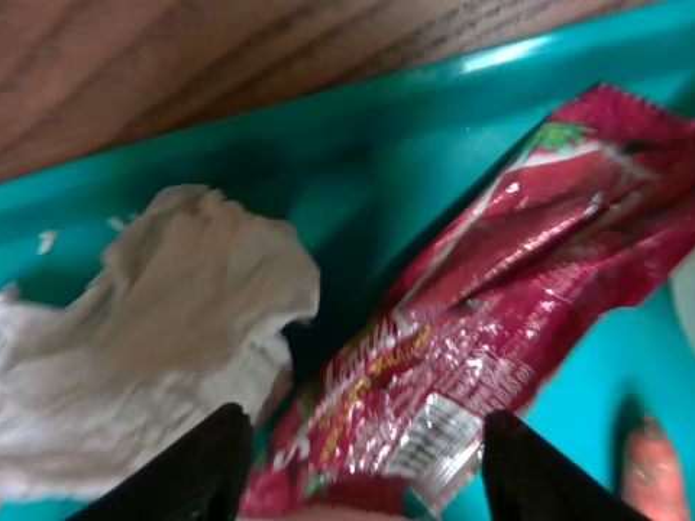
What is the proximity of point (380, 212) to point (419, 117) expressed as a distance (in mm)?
26

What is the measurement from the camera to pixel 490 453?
9.0 cm

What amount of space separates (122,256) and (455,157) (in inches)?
3.12

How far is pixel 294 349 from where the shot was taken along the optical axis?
139 millimetres

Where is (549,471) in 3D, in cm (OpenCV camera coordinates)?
(2.9, 3.0, 6.6)

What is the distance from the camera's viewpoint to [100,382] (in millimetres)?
95

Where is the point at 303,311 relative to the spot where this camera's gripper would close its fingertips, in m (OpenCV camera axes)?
(-0.013, -0.023, 0.007)

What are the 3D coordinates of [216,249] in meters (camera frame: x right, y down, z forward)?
(-0.027, -0.002, 0.099)

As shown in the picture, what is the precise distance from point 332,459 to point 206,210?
2.71 inches

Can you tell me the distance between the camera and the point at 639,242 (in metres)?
0.082

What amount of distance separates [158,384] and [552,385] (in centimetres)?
10.8

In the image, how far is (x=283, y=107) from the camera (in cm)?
9.9

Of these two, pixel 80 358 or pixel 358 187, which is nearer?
pixel 80 358

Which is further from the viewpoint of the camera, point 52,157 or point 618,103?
point 52,157

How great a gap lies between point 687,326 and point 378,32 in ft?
0.333

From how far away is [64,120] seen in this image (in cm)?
12.1

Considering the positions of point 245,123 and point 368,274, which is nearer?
point 245,123

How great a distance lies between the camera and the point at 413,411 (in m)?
0.113

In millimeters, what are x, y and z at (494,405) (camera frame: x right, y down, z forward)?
(35, 35, 110)

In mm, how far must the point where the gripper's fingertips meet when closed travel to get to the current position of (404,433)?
26

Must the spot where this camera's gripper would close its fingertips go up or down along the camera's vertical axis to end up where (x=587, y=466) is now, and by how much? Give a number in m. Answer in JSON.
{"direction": "down", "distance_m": 0.033}

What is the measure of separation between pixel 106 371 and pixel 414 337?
63 millimetres

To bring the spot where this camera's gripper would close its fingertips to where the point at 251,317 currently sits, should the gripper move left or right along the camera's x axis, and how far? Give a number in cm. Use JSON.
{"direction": "left", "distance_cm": 2.3}

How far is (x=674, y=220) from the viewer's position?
0.262 feet

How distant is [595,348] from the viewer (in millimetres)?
132
